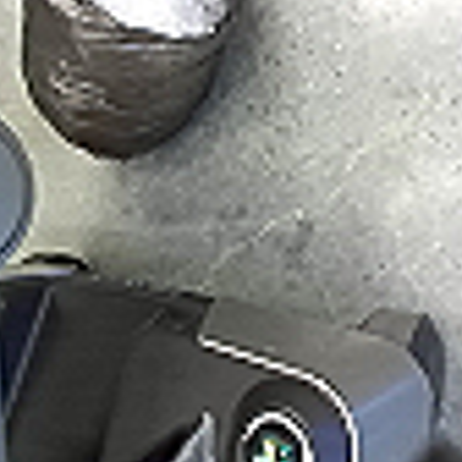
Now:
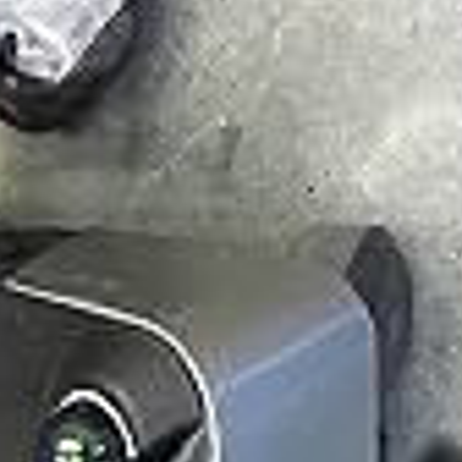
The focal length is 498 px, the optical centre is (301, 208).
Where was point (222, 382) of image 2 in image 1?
[357, 417]
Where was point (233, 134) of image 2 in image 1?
[307, 226]
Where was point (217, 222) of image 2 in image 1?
[289, 292]
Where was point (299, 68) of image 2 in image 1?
[366, 184]
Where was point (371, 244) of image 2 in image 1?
[421, 329]
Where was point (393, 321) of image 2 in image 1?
[431, 386]
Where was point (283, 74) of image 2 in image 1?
[353, 186]
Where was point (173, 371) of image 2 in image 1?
[329, 408]
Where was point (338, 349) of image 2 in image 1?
[410, 403]
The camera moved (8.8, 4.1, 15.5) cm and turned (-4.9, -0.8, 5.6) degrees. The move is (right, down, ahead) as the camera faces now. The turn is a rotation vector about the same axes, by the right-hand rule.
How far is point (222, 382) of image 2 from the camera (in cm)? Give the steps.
Match in image 1: (357, 417)
Lens distortion: small
With the camera's turn undone = (357, 417) rotated by (4.9, 0.8, -5.6) degrees = (380, 362)
Parallax in x = 380 − 222 = 158 px
Pixels from centre = 380 − 301 = 79 px
Depth = (focal length × move right − pixels from centre × move ahead) / parallax = (498 × 8.8 − 79 × 15.5) / 158 = (4382.4 − 1224.5) / 158 = 3157.9 / 158 = 20.0 cm
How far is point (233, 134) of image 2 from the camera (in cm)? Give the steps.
Match in image 1: (307, 226)
Lens distortion: small
With the camera's turn undone = (307, 226) rotated by (4.9, 0.8, -5.6) degrees = (314, 182)
Parallax in x = 314 − 233 = 81 px
Pixels from centre = 314 − 301 = 13 px
Depth = (focal length × move right − pixels from centre × move ahead) / parallax = (498 × 8.8 − 13 × 15.5) / 81 = (4382.4 − 201.5) / 81 = 4180.9 / 81 = 51.6 cm
